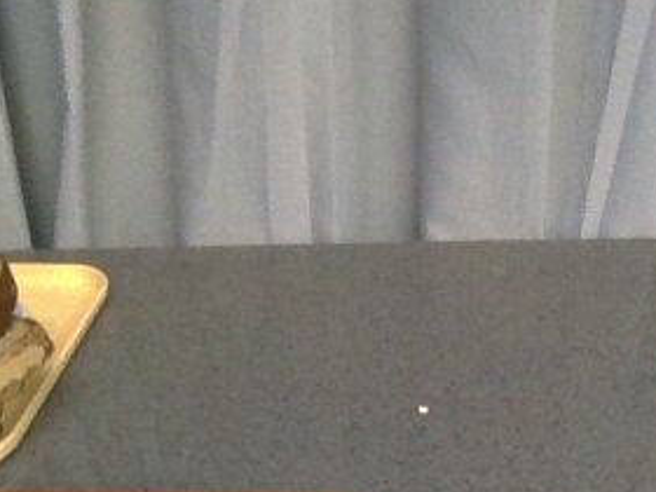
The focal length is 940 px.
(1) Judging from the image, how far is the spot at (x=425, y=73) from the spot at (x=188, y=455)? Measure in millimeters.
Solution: 317 mm
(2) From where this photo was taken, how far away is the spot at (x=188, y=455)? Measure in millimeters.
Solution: 496 mm
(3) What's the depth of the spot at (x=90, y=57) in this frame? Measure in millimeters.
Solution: 671 mm
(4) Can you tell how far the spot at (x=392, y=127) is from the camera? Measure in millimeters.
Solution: 696 mm
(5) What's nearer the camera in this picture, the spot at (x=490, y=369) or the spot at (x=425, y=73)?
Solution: the spot at (x=490, y=369)
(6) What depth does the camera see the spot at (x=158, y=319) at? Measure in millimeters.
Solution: 631 mm
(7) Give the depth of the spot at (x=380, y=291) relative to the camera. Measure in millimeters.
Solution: 663 mm
